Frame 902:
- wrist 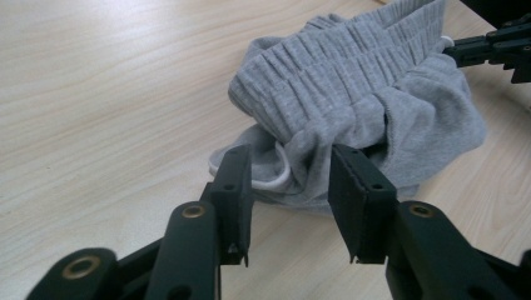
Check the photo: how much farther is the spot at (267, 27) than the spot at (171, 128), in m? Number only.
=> 0.085
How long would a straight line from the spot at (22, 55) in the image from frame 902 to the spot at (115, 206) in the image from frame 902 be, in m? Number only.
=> 0.140
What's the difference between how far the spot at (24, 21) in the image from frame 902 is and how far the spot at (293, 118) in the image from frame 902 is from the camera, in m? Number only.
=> 0.097
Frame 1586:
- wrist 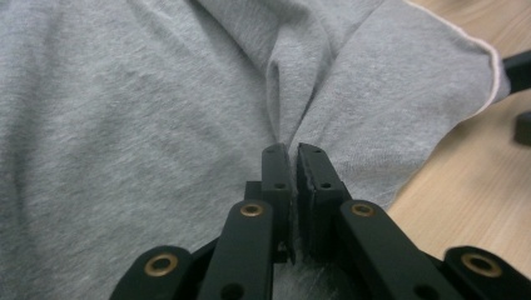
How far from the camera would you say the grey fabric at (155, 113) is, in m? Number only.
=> 0.122
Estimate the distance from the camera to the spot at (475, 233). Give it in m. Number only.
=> 0.141
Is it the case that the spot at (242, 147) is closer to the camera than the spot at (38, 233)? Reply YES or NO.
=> NO
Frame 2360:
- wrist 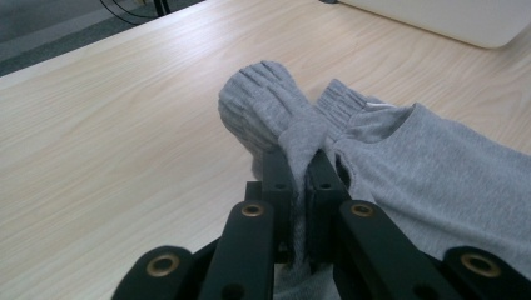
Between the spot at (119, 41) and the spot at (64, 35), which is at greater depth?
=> spot at (64, 35)
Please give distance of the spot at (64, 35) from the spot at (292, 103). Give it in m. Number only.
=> 1.548
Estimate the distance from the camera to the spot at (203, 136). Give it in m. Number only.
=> 0.275
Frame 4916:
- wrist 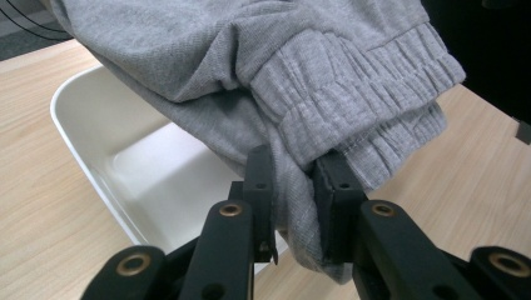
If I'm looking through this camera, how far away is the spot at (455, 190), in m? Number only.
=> 0.333
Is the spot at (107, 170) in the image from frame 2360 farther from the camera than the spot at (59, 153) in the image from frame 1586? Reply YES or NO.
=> YES
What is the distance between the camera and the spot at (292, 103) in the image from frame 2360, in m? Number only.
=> 0.130
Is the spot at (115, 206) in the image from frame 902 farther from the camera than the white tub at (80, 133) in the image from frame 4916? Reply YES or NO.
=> NO
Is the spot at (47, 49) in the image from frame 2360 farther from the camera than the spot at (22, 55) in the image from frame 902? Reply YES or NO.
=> YES
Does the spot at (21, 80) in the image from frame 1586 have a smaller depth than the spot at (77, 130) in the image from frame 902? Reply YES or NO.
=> YES
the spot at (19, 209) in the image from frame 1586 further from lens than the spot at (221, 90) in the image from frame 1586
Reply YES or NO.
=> NO
